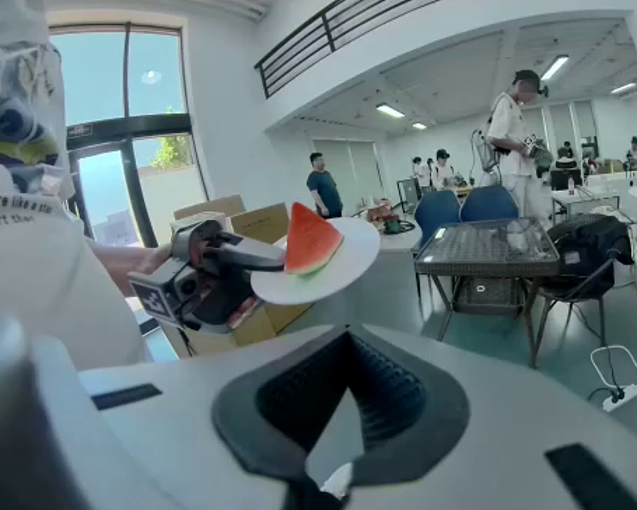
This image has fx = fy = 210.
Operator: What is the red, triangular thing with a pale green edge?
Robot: A slice of watermelon.
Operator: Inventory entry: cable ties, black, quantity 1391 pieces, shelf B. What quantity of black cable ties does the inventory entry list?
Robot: The entry lists 1391 pieces.
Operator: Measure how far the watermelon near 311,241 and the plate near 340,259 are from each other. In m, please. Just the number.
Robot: 0.04
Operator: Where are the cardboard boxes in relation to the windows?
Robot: The cardboard boxes are next to the tall windows.
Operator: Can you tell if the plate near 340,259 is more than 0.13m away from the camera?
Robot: Yes.
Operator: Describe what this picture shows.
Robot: In a bright room with tables, chairs and several people, a gripper holds a slice of watermelon by a white plate, with another gripper's dark jaws in the foreground.
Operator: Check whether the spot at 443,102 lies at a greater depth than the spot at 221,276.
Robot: Yes.
